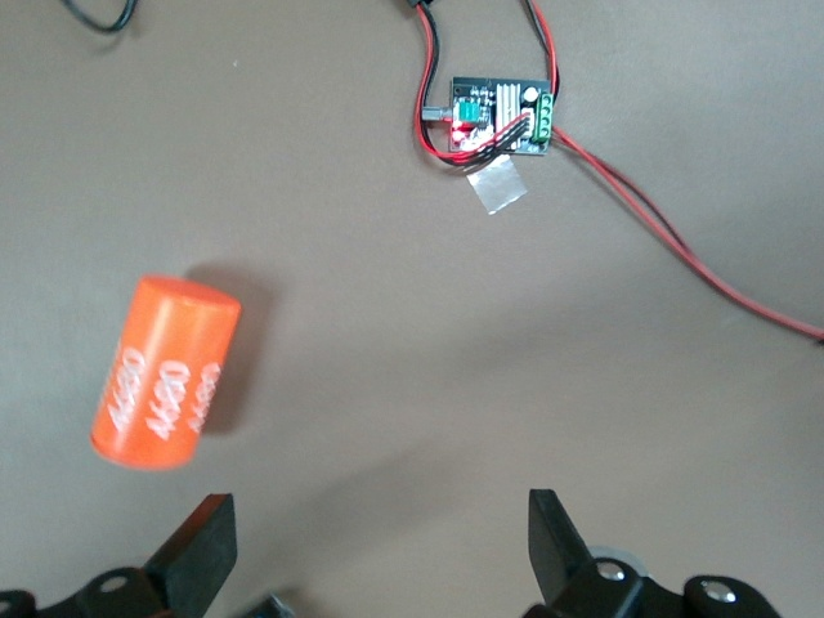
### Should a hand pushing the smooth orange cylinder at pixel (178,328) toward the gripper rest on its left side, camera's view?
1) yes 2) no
1) yes

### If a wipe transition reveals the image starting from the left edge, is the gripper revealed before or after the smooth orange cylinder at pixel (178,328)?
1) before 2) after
2) after

